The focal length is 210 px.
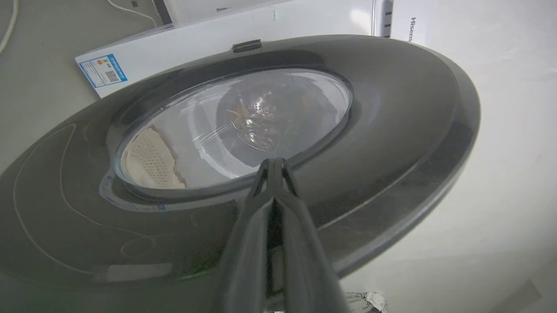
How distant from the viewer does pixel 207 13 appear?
557 mm

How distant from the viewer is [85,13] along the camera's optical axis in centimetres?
55.4

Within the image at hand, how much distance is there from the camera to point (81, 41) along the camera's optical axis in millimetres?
541

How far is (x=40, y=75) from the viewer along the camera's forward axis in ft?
1.480

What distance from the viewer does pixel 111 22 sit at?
608 millimetres

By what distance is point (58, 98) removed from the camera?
19.19 inches

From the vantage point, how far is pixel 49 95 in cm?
46.9

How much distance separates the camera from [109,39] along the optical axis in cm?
61.3

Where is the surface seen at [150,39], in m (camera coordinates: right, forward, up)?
(-0.303, 0.500, 0.270)

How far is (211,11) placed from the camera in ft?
1.818
